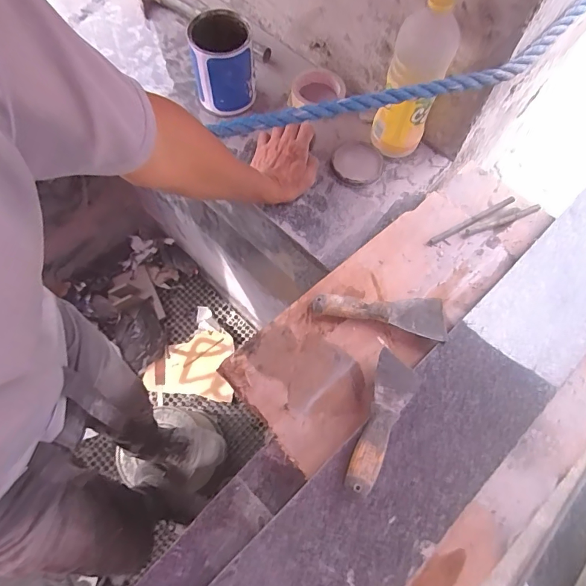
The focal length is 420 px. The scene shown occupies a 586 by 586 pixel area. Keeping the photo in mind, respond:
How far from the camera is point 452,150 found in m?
0.730

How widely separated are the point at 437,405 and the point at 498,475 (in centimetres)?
10.9

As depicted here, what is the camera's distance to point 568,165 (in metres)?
1.398

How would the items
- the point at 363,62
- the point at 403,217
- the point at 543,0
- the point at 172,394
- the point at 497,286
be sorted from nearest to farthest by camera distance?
1. the point at 543,0
2. the point at 497,286
3. the point at 403,217
4. the point at 363,62
5. the point at 172,394

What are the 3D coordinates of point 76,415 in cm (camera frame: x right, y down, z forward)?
(-28.6, 16.1, 55.5)

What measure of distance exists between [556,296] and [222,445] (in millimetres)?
995

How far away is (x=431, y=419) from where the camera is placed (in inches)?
20.34

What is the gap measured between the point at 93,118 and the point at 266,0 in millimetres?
667

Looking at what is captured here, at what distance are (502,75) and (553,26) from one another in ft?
0.335

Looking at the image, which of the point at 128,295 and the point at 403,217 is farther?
the point at 128,295

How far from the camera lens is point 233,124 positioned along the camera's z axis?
554 millimetres

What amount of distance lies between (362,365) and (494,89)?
1.440 feet

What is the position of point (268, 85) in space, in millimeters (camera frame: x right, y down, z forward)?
(-46, -394, 796)

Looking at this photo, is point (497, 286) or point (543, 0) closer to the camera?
point (543, 0)

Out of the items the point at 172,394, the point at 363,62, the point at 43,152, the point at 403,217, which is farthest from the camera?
the point at 172,394

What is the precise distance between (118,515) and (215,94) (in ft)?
2.343

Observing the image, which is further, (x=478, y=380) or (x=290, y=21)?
(x=290, y=21)

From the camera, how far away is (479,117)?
656mm

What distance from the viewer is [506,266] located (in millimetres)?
628

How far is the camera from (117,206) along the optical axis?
1716mm

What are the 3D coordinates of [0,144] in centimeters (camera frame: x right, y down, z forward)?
(-16.6, -8.4, 23.9)

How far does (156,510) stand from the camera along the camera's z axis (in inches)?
35.06

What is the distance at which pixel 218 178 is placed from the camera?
491 mm
